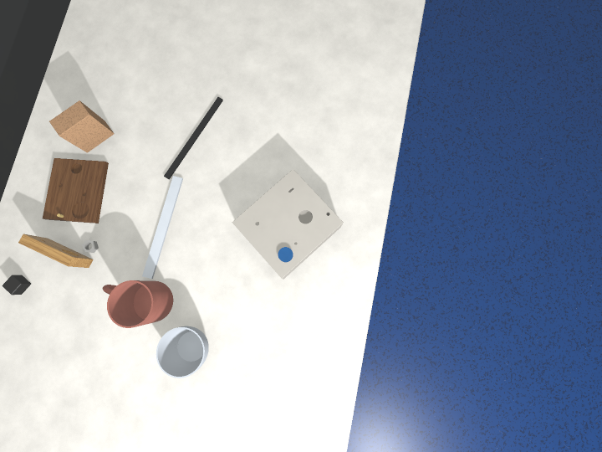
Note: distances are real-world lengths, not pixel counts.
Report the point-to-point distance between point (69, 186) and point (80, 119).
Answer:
16 cm
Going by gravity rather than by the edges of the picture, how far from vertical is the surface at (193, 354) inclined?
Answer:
90 deg
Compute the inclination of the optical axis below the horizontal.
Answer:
81 deg
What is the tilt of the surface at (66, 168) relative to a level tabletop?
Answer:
1 deg
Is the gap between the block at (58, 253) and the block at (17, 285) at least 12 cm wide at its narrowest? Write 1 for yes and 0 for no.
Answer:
0
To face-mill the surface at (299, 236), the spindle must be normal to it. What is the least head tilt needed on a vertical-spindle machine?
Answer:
0 deg
